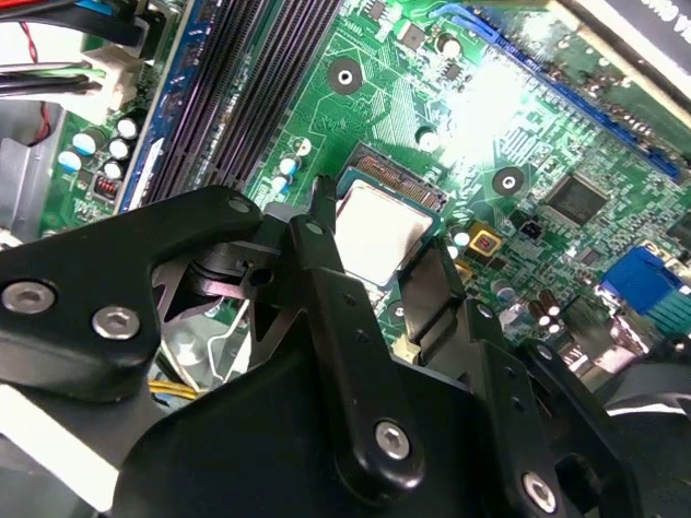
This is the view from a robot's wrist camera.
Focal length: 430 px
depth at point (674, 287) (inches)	6.5
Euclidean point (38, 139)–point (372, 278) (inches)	5.6
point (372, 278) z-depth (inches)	6.2
